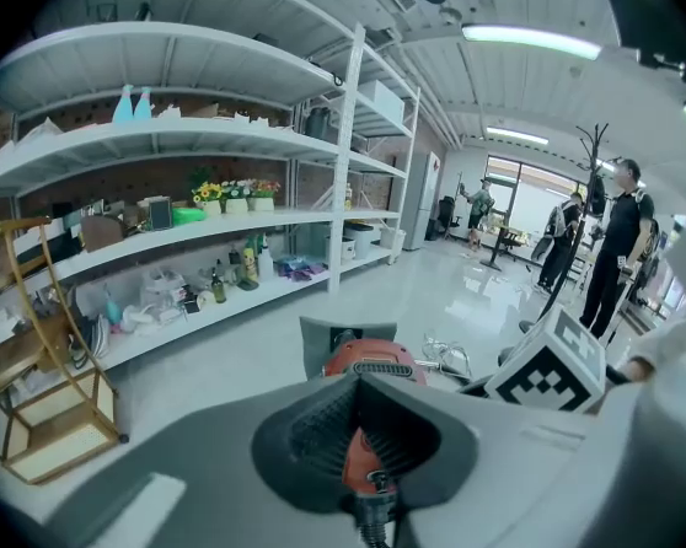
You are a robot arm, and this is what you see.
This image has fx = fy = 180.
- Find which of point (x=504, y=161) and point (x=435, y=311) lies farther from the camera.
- Point (x=504, y=161).
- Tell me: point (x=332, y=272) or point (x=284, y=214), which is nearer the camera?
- Point (x=284, y=214).
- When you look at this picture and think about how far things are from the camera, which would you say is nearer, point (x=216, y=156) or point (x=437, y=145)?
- Point (x=216, y=156).
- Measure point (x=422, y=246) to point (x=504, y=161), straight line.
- 374 centimetres.
